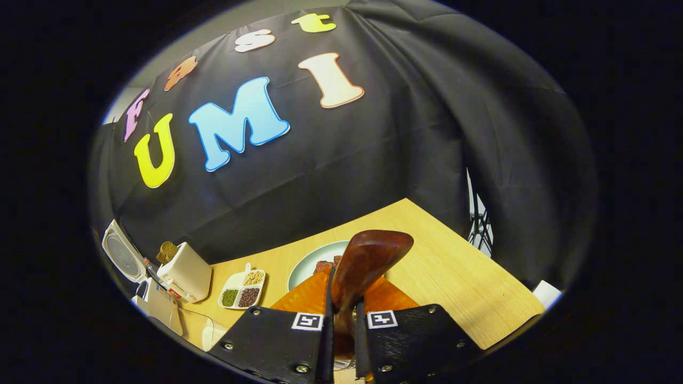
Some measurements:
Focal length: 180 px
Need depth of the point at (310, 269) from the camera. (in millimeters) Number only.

357

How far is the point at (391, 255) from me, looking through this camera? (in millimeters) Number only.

69

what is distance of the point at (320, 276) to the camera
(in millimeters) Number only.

116

